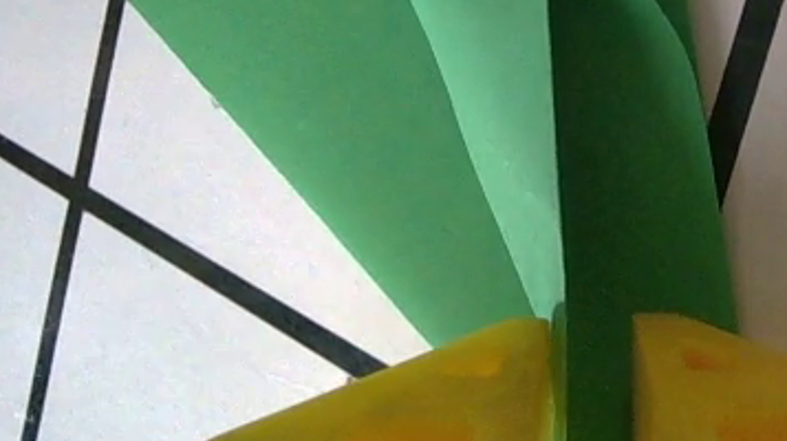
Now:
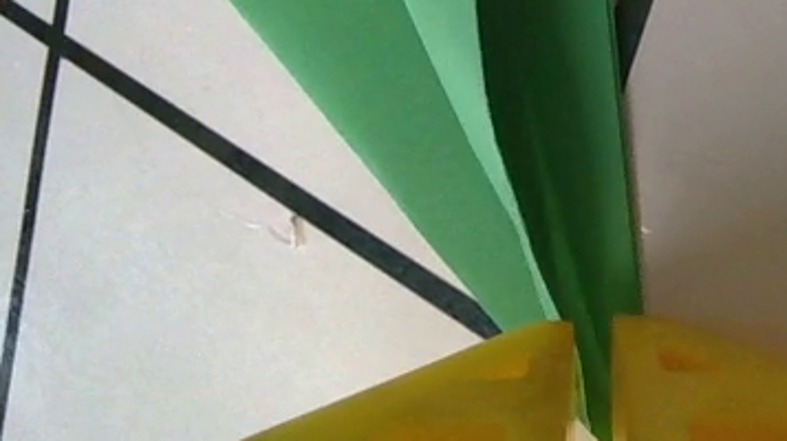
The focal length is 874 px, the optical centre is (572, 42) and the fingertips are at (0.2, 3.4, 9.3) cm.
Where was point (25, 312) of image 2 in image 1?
out of view
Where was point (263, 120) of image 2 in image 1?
[314, 277]
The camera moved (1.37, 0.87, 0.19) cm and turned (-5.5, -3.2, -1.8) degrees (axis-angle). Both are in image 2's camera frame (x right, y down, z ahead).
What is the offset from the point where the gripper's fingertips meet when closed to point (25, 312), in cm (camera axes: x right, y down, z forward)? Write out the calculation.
In image 1: out of view, so can't triangulate
Estimated depth ~ 15.8 cm
Right of the camera = (x - centre x) * depth / focal length = (25 - 572) * 15.8 / 874 = -9.9 cm
Down from the camera = (y - centre y) * depth / focal length = (312 - 42) * 15.8 / 874 = 4.9 cm
From the fingertips = (right, down, depth) - fingertips = (-9.9, 4.9, 15.8) - (0.2, 3.4, 9.3) = (-10.1, 1.5, 6.5) cm
Between the fingers? no
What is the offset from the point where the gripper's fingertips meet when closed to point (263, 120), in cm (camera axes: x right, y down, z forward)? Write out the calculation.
In image 1: (314, 277)
Lens distortion: small
Corrected for the turn = (314, 277) rotated by (5.5, 3.2, 1.8) degrees = (365, 179)
Disparity in x = 365 - 263 = 102 px
Pixels from centre = 365 - 572 = -207 px
Depth = (focal length * move right - pixels from centre * move ahead) / disparity = (874 * 1.37 - (-207) * 0.19) / 102 = (1197.38 - (-39.33)) / 102 = 1236.71 / 102 = 12.1 cm
Right of the camera = (x - centre x) * depth / focal length = (263 - 572) * 12.1 / 874 = -4.3 cm
Down from the camera = (y - centre y) * depth / focal length = (120 - 42) * 12.1 / 874 = 1.1 cm
From the fingertips = (right, down, depth) - fingertips = (-4.3, 1.1, 12.1) - (0.2, 3.4, 9.3) = (-4.5, -2.3, 2.8) cm
Between the fingers? no
